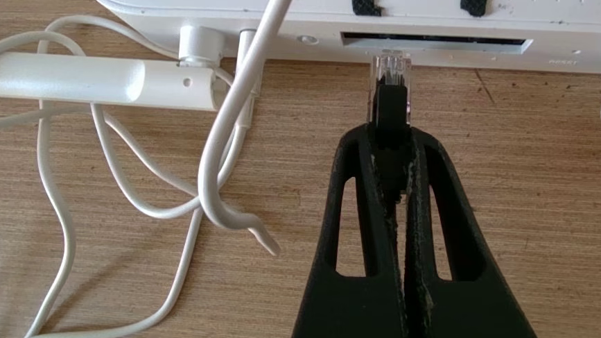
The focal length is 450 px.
Is pixel (x=207, y=66) or pixel (x=152, y=187) the nearer one?
Pixel (x=207, y=66).
Is pixel (x=574, y=186) or pixel (x=84, y=146) the nearer one?
Pixel (x=574, y=186).
Is pixel (x=161, y=203) or pixel (x=546, y=112) the nearer one?
Pixel (x=546, y=112).
Tell me the distance from the viewpoint to pixel (x=213, y=256).
178 millimetres.
